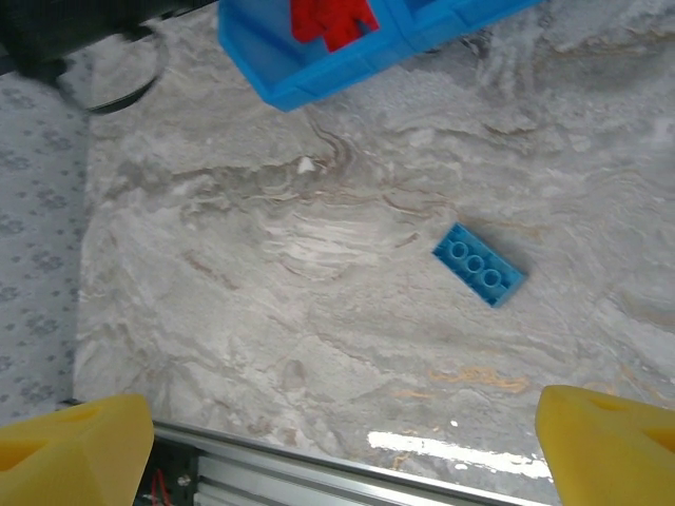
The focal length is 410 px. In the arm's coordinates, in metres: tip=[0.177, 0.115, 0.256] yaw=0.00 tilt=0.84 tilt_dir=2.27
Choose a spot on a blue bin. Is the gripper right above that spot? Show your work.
Blue bin: at (249, 28)
Spot straight below the gripper: (545, 345)
Error right in the image: about -0.212 m
Error up in the image: about 0.295 m
Image right, in the arm's axes = (cos(yaw), sin(yaw)) = (cos(0.00), sin(0.00)) = (1.000, 0.000)
Image up, in the arm's axes = (-sin(yaw), cos(yaw)) = (0.000, 1.000)
Move = error right * image right + error up * image up = -0.212 * (1.000, 0.000) + 0.295 * (0.000, 1.000) = (-0.212, 0.295) m
Target = tip + move = (0.177, 0.115) + (-0.212, 0.295) = (-0.035, 0.410) m
Length of the move = sqrt((-0.212)^2 + 0.295^2) = 0.363 m
Lined up (within 0.02 m)? 0.363 >= 0.02, so no
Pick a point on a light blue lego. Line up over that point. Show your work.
Light blue lego: at (488, 274)
Spot straight below the gripper: (545, 345)
Error right in the image: about -0.029 m
Error up in the image: about 0.051 m
Image right, in the arm's axes = (cos(yaw), sin(yaw)) = (cos(0.00), sin(0.00)) = (1.000, 0.000)
Image up, in the arm's axes = (-sin(yaw), cos(yaw)) = (0.000, 1.000)
Move = error right * image right + error up * image up = -0.029 * (1.000, 0.000) + 0.051 * (0.000, 1.000) = (-0.029, 0.051) m
Target = tip + move = (0.177, 0.115) + (-0.029, 0.051) = (0.148, 0.166) m
Length of the move = sqrt((-0.029)^2 + 0.051^2) = 0.059 m
Lined up to begin with (within 0.02 m)? 0.059 >= 0.02, so no
